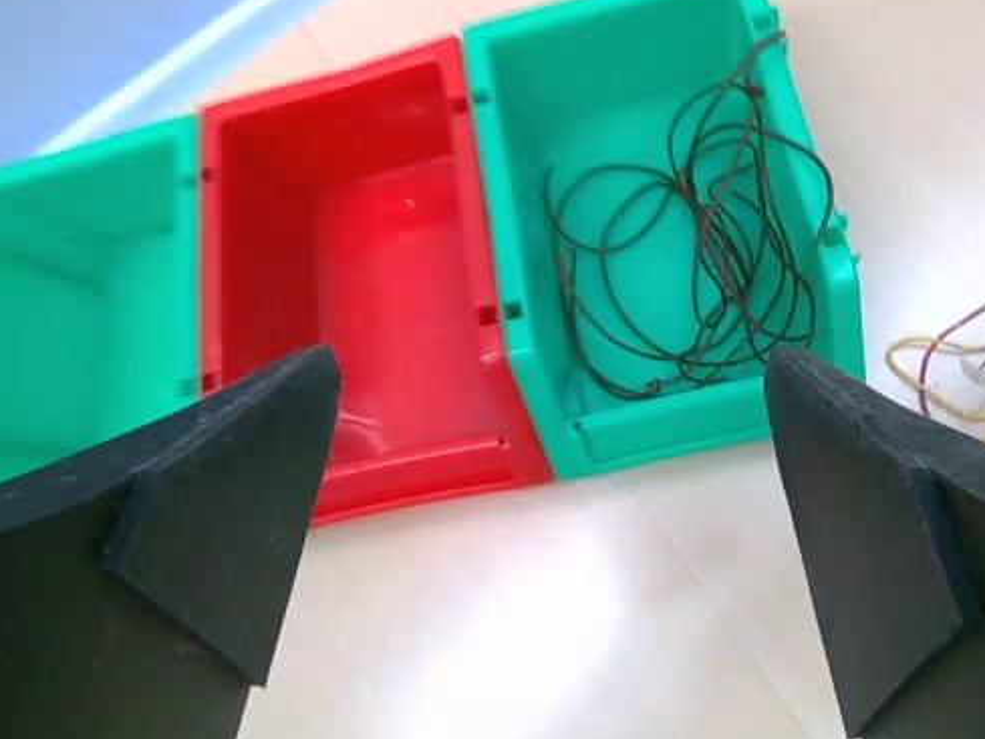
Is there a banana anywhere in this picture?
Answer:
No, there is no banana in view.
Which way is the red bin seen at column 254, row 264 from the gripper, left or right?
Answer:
left
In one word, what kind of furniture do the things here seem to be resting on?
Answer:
Table
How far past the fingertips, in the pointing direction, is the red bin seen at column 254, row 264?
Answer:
about 13.2 centimetres
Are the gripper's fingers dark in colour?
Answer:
Yes, they are.
